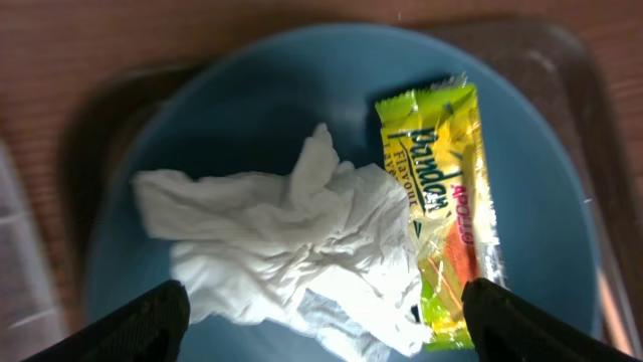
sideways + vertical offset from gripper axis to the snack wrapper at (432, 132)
5.1 centimetres right, 2.6 centimetres up
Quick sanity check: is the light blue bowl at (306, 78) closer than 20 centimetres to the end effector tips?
yes
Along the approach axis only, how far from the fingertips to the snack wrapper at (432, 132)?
7.6 centimetres
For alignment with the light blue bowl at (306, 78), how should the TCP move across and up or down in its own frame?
0.7 centimetres left, 4.9 centimetres up
